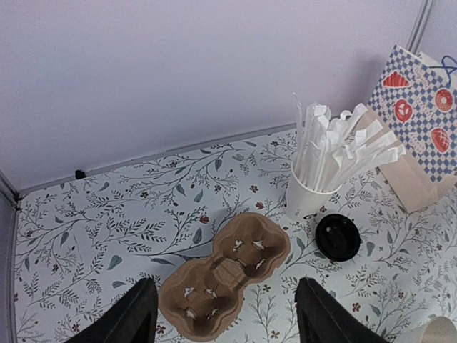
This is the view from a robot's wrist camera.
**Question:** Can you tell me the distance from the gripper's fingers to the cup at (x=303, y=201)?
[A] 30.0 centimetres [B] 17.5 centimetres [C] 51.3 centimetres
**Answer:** A

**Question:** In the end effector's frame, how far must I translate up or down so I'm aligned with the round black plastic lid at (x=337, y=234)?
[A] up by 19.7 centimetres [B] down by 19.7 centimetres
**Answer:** B

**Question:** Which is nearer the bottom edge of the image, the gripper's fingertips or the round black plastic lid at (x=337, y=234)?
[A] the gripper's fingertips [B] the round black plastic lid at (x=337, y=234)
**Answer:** A

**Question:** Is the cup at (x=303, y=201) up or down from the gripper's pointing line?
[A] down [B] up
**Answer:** A

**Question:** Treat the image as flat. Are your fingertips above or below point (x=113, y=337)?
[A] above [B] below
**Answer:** A

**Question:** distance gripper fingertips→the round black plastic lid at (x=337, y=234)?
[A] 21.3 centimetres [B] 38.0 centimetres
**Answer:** B

